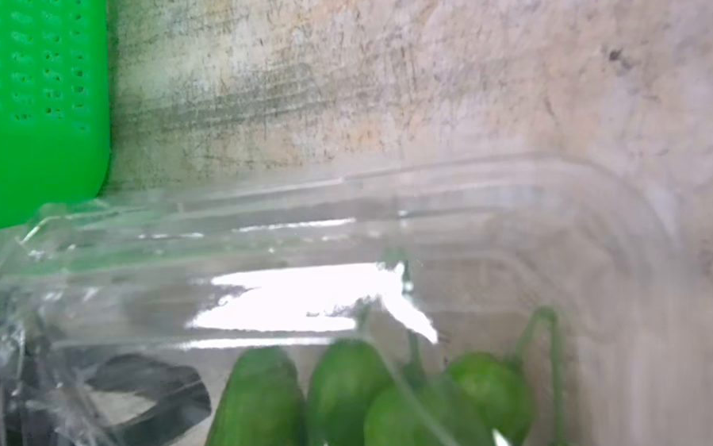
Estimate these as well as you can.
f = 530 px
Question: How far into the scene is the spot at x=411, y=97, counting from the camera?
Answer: roughly 6.0 in

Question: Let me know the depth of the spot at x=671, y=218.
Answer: roughly 4.3 in

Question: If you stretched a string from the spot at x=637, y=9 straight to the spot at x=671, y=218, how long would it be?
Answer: roughly 1.7 in

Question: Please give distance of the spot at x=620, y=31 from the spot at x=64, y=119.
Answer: roughly 8.7 in

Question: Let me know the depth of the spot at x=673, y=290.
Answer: roughly 4.3 in

